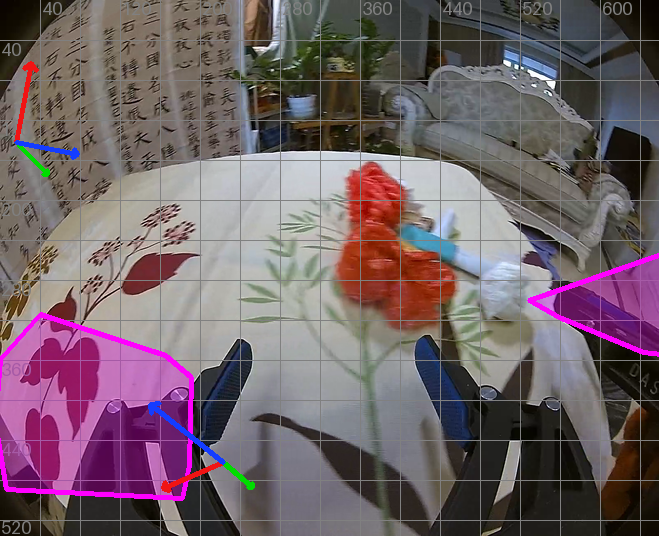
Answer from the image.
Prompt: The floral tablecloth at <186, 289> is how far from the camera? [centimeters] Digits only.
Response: 18

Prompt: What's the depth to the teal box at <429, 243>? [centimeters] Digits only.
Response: 20

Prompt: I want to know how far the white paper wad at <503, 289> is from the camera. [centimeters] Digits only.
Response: 15

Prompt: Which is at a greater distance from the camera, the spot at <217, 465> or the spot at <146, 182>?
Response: spot at <146, 182>

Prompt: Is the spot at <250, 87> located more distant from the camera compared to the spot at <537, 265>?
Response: yes

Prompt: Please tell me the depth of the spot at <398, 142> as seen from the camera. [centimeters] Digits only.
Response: 156

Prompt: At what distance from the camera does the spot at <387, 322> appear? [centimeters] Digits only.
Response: 16

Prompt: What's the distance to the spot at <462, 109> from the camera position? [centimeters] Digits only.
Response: 157

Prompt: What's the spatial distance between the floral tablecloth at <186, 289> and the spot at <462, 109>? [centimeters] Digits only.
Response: 233

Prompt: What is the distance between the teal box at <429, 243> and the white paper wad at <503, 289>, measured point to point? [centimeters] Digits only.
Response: 7

